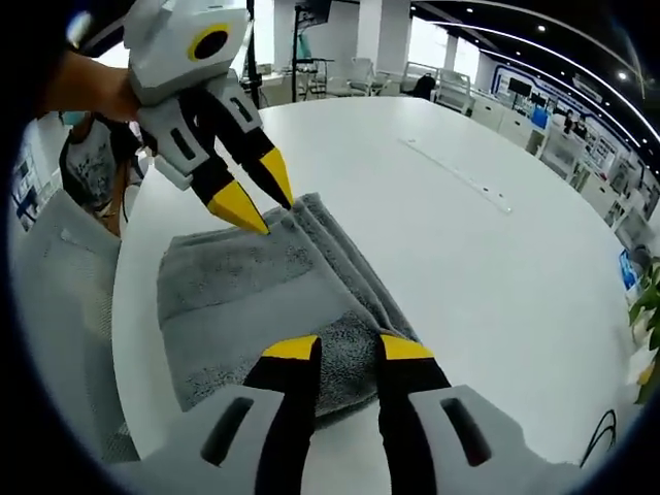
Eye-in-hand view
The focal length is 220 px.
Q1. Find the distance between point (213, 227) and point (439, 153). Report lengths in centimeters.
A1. 43.9cm.

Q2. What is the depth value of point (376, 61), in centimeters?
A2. 304.7cm.

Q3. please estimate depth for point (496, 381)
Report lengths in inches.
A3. 4.9in.

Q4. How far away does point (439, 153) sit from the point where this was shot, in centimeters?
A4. 40.7cm.

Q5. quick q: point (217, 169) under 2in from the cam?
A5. Nope.

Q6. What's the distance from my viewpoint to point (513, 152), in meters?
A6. 0.527m.

